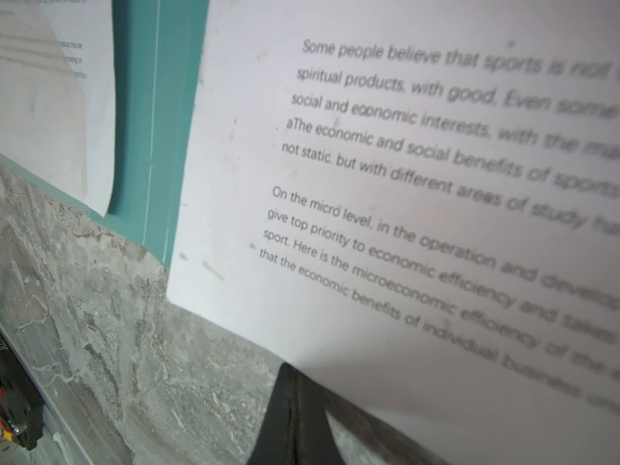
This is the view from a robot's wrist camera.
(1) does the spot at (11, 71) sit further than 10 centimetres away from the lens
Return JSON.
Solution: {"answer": true}
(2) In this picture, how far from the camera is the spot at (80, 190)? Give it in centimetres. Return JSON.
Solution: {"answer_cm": 13.6}
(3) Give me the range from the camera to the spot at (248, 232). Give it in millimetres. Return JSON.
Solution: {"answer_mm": 88}
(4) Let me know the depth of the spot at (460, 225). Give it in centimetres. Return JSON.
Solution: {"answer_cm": 6.4}
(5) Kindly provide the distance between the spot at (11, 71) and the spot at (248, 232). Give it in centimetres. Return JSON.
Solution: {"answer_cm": 21.9}
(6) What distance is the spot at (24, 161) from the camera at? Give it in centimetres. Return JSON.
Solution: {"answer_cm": 16.2}
